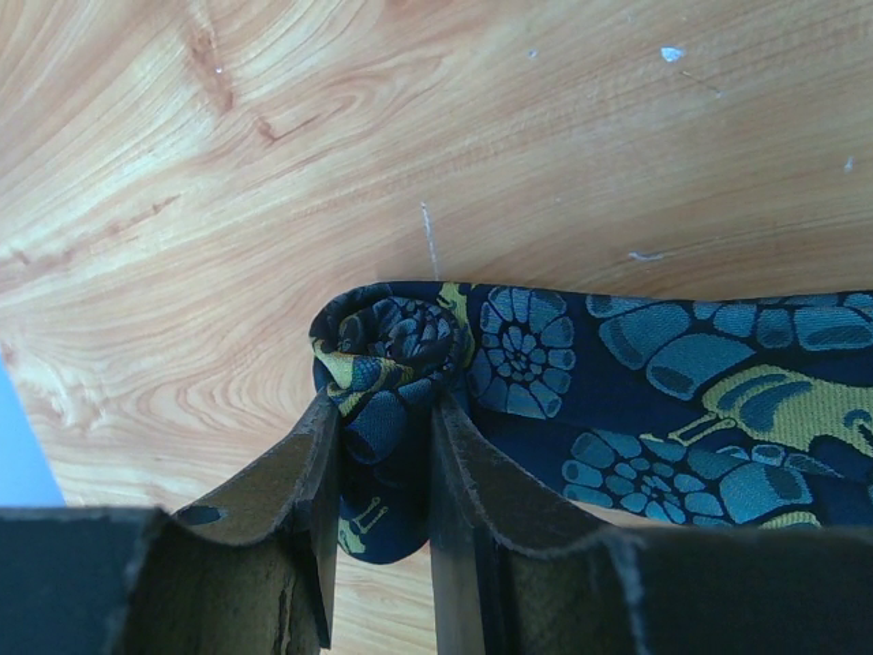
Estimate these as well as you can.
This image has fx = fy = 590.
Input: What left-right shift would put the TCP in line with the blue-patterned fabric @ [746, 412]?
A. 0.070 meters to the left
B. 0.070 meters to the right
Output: B
